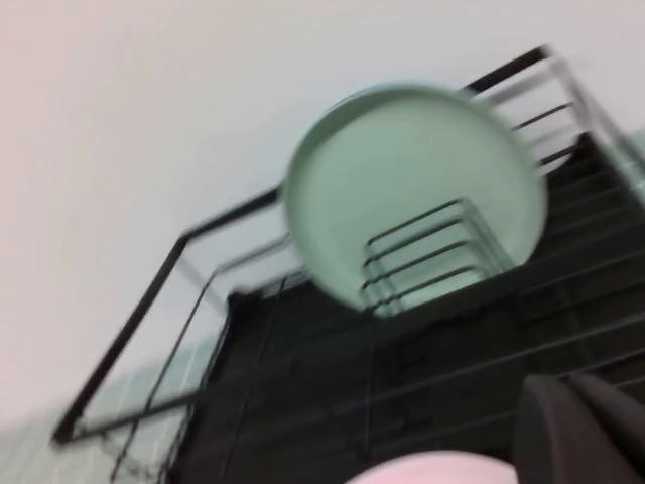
(1) How far from the camera would you say the spot at column 489, row 375 is (cm)?
Solution: Somewhere near 43.4 cm.
(2) Quick check: how far is the spot at column 308, row 313 from the spot at column 346, row 306 (cm)?
Solution: I get 4.7 cm.
(3) I'm trying to figure out if the spot at column 535, row 425 or the spot at column 308, row 313 is closer to the camera. Which?
Solution: Going with the spot at column 535, row 425.
